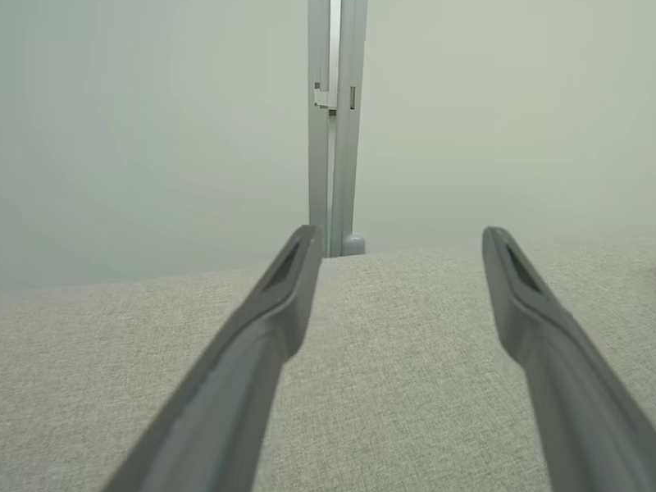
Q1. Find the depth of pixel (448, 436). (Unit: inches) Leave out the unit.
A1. 9.0

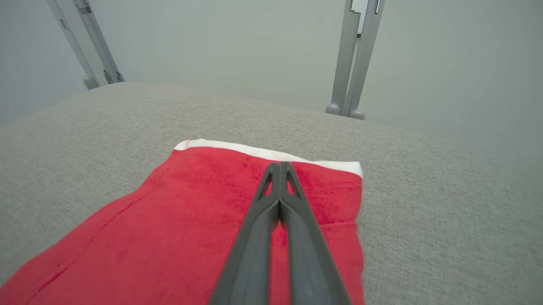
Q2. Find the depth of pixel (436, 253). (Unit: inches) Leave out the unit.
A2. 5.6

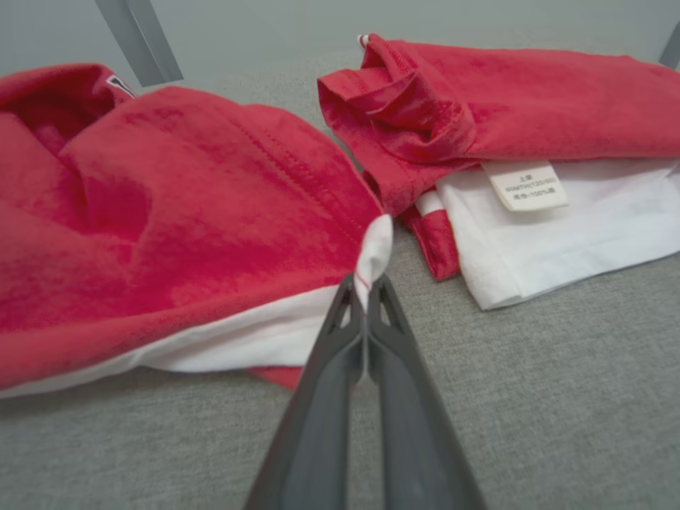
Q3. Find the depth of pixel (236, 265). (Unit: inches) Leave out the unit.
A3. 4.8

